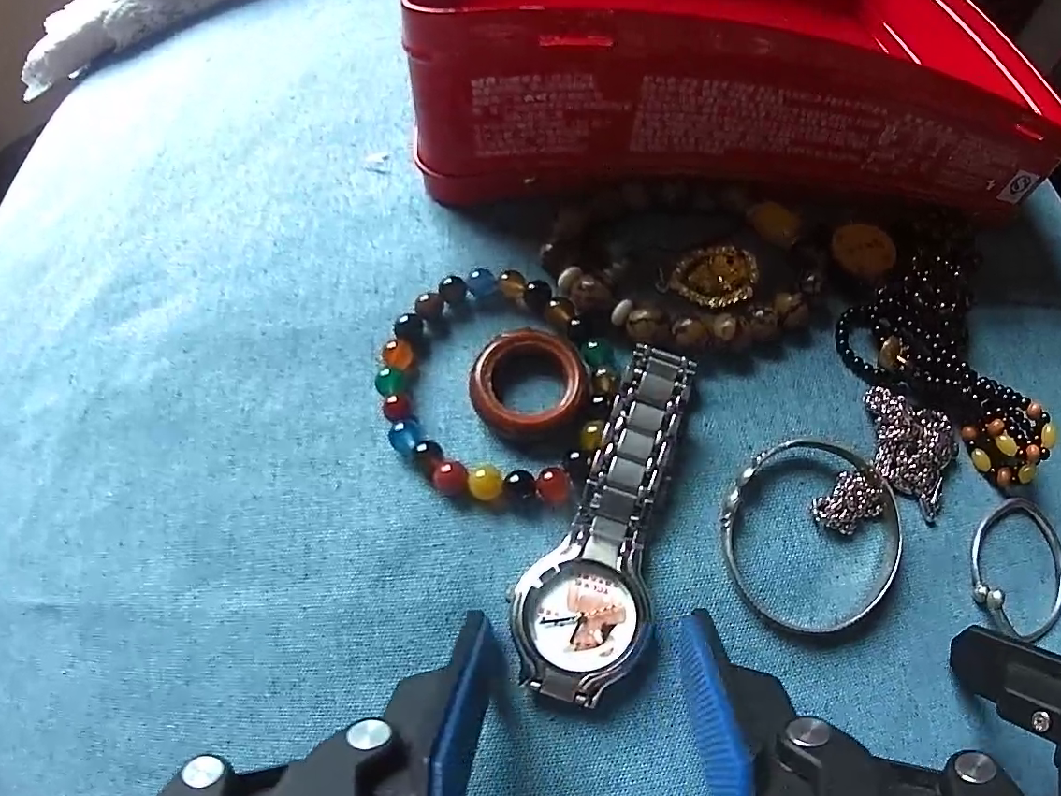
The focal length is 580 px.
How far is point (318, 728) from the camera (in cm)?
11.3
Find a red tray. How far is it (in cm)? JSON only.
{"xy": [604, 19], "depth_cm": 10.3}
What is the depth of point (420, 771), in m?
0.069
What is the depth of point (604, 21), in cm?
10.3
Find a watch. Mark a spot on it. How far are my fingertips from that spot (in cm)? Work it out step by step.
Where the fingertips would meet: at (586, 625), depth: about 13.1 cm
Watch: at (578, 610), depth: about 12.2 cm
Ahead = object depth - fingertip depth = 12.2 - 13.1 = -0.9 cm
Right of the fingertips: about -0.2 cm
Down from the fingertips: about -0.6 cm
Straight-line distance = sqrt(ahead^2 + right^2 + down^2) = sqrt((-0.9)^2 + (-0.2)^2 + (-0.6)^2) = 1.1 cm
